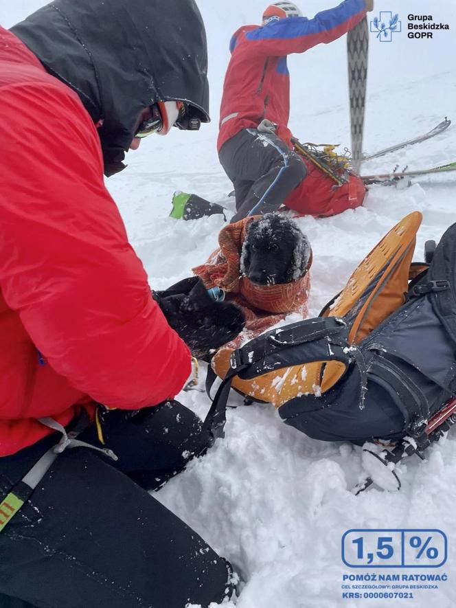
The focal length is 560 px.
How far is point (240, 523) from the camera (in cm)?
129.4
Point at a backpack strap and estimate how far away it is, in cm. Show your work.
Pixel: (282, 356)
Opposite edges: (208, 393), (347, 333)
Size in the image = sqrt((347 - 208)^2 + (393 - 333)^2) = 151 px
True size ≈ 34.3 cm
Distance = focal length * true size / size in the image = 560 * 34.3 / 151 = 127.2 cm
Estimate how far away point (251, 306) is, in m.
1.85
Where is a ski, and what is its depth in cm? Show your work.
Pixel: (358, 86)
Opposite edges: (356, 172), (365, 17)
Size in the image = sqrt((365 - 356)^2 + (172 - 17)^2) = 155 px
True size ≈ 88.4 cm
Distance = focal length * true size / size in the image = 560 * 88.4 / 155 = 319.4 cm
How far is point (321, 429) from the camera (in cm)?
131.6
